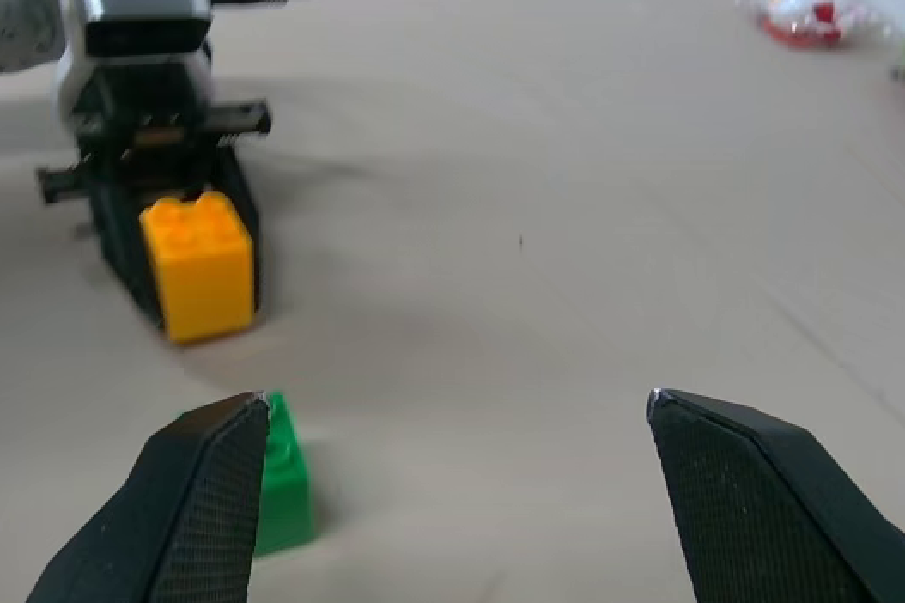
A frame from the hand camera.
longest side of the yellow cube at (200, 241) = 47 mm
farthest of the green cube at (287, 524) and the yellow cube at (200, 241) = The yellow cube
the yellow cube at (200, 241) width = 33 mm
